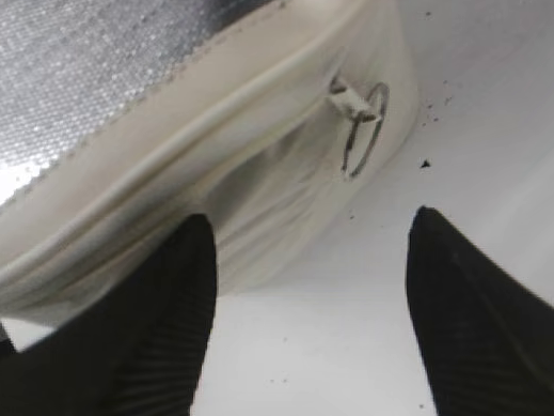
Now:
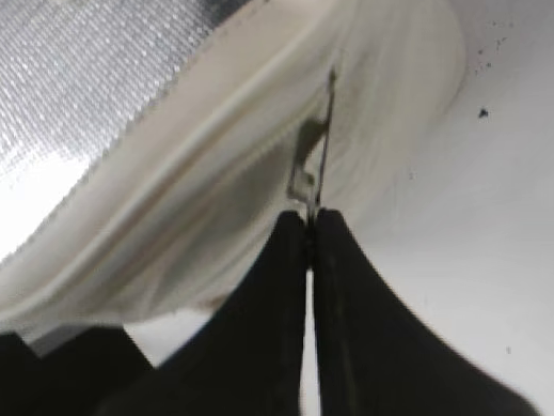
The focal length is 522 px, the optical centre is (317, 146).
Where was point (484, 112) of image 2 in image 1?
[426, 164]
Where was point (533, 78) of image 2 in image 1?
[474, 138]
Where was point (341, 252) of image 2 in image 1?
on the gripper
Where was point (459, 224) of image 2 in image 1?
[391, 268]
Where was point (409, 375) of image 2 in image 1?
on the gripper
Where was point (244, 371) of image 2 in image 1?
on the gripper
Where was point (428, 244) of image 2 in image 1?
[359, 285]
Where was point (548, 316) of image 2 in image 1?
hidden
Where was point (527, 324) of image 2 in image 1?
hidden
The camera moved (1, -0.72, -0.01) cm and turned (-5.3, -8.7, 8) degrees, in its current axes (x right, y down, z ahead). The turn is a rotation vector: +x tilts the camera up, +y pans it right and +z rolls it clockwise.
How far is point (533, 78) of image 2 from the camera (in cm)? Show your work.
In image 1: (474, 138)
Lens distortion: small
With the camera's turn undone = (474, 138) rotated by (5.3, 8.7, -8) degrees = (560, 58)
Shift in x = 560 - 533 = 27 px
Pixels from centre = 560 - 317 = 243 px
Depth = (focal length * move right - pixels from centre * move ahead) / shift = (522 * 1 - 243 * (-0.01)) / 27 = (522 - (-2.43)) / 27 = 524.43 / 27 = 19.4 cm
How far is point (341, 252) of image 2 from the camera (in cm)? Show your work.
In image 1: it moves with the camera, so can't triangulate
Depth ~ 9.7 cm
